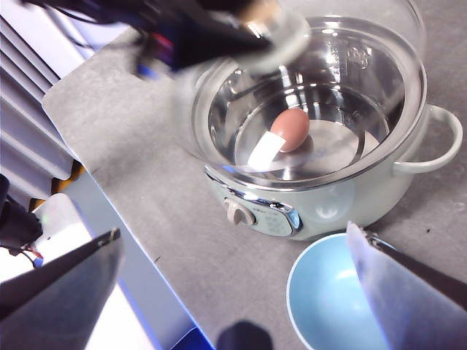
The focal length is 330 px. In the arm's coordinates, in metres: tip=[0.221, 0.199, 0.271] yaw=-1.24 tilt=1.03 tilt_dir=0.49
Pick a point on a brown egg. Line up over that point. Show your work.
Brown egg: pixel (290, 125)
Where the gripper would land: (299, 348)
Gap right in the picture ~ 0.020 m, after correcting for the viewing angle (in raw pixels, the point is left of the landing spot)
Gap up in the picture ~ 0.213 m
Picture right, in the arm's axes = (cos(yaw), sin(yaw)) = (cos(-1.24), sin(-1.24)) = (0.325, -0.946)
Picture up, in the arm's axes = (-sin(yaw), cos(yaw)) = (0.946, 0.325)
Move = gap right * picture right + gap up * picture up = 0.020 * (0.325, -0.946) + 0.213 * (0.946, 0.325) = (0.208, 0.050) m
New position = tip + move = (0.221, 0.199) + (0.208, 0.050) = (0.429, 0.249) m
Distance to move = sqrt(0.208**2 + 0.050**2) = 0.214 m
Already lined up (within 0.02 m)? 0.214 >= 0.02, so no
